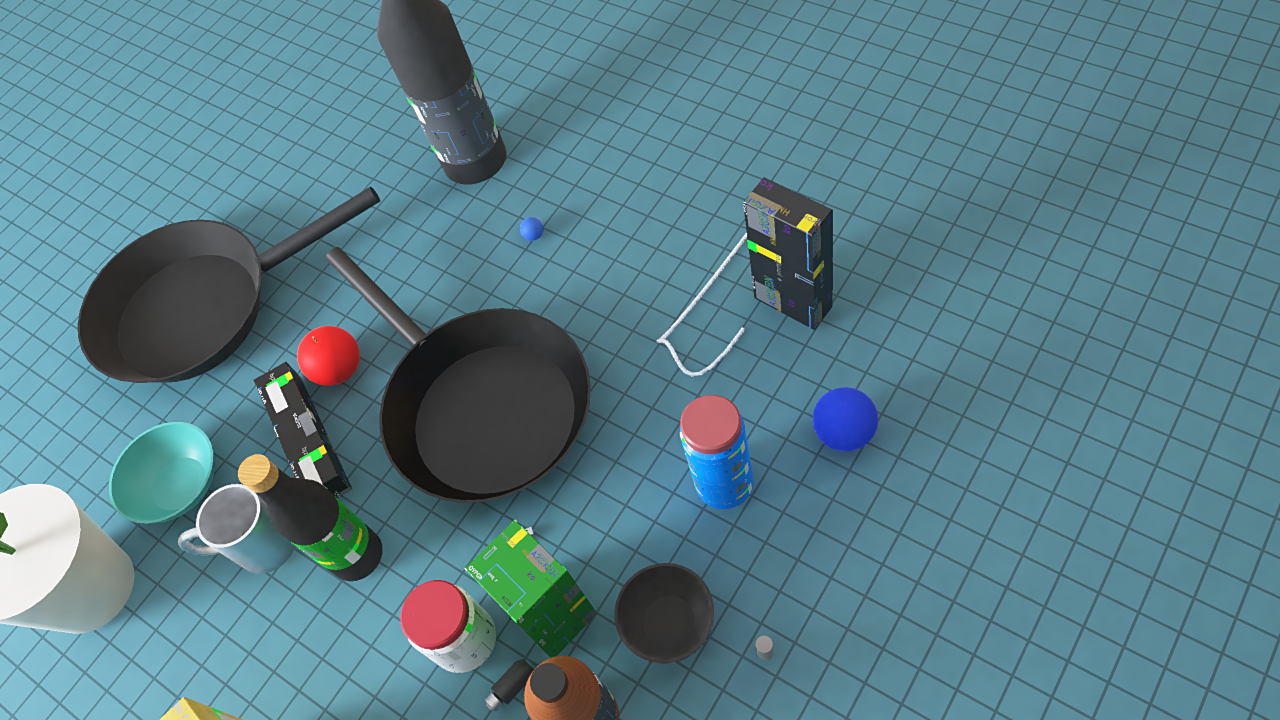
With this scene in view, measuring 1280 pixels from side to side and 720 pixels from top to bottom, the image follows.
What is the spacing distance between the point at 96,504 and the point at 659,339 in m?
0.684

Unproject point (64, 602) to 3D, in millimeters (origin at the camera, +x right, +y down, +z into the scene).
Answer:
(-579, 244, 1038)

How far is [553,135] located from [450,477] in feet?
1.628

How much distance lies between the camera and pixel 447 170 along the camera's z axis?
134.3 centimetres

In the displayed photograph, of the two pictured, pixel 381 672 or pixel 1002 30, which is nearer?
pixel 381 672

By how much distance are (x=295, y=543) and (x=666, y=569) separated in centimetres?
36.3

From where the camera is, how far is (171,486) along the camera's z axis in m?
1.194

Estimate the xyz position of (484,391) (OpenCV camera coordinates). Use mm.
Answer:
(-179, 36, 1189)

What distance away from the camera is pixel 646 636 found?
101.9 cm

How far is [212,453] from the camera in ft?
3.816

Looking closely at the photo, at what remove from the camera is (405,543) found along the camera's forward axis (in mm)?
1115

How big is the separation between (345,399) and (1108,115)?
0.975 m

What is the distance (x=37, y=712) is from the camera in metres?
1.087

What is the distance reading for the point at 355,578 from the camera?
3.599 ft

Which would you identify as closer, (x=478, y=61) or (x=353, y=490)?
(x=353, y=490)

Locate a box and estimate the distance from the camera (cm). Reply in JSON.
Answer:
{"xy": [790, 252], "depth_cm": 106.1}

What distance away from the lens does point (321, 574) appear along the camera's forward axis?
1113 millimetres

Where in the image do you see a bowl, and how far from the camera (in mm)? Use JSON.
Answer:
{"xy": [162, 473], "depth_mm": 1204}

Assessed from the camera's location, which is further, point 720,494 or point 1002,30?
point 1002,30
